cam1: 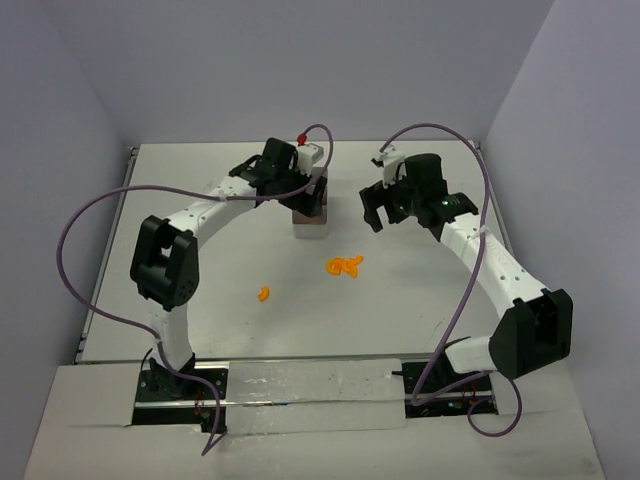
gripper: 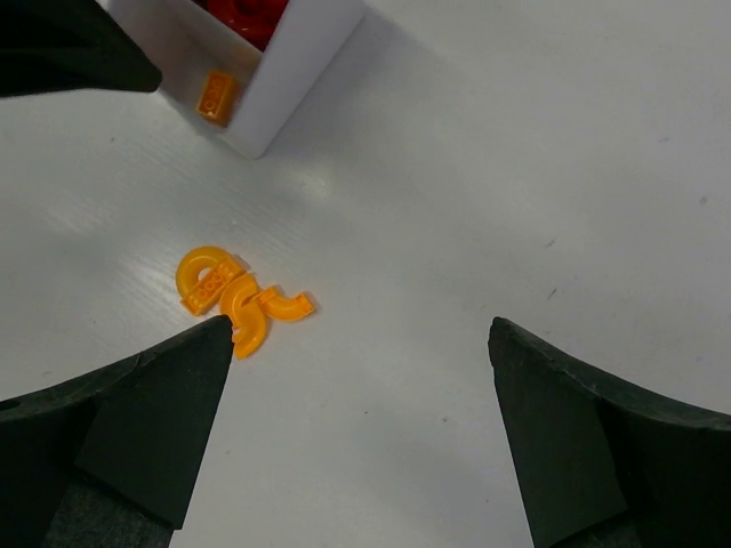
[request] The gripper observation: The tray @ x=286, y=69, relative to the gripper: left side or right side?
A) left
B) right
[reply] A
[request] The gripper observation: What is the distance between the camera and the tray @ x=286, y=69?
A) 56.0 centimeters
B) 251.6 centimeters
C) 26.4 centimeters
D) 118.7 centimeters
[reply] C
